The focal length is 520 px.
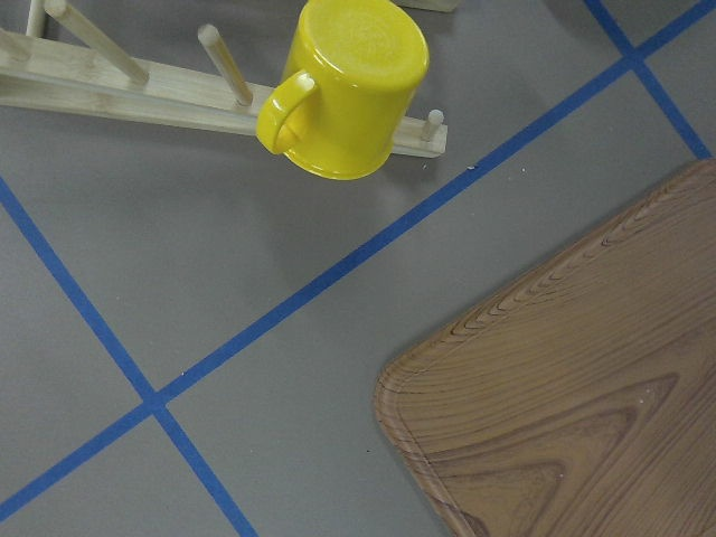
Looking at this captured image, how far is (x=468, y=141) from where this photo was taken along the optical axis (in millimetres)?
353

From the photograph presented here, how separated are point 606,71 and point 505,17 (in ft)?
0.259

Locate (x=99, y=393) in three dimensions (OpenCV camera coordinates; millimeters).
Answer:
(-172, 82, 344)

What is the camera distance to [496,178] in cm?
35.3

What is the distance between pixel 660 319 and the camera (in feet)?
1.118

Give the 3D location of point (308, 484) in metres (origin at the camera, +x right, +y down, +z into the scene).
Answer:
(-0.033, 0.143, 0.346)

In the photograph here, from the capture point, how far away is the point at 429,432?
1.106 feet

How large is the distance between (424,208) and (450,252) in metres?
0.034

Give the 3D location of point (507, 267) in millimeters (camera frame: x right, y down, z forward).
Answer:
(101, -2, 352)

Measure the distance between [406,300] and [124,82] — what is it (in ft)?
0.697

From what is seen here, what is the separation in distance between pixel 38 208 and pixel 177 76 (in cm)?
14.1

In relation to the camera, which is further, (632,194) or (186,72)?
(632,194)

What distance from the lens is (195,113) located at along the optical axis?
33.1 cm

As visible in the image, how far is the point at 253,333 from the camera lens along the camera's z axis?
0.348m

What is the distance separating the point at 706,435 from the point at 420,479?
7.52 inches

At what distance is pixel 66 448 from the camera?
343mm

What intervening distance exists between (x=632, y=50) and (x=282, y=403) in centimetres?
33.9

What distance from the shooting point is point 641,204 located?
1.130ft

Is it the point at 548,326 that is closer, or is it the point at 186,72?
the point at 186,72

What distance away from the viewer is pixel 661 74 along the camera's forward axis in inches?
14.03

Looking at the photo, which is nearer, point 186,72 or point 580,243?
point 186,72
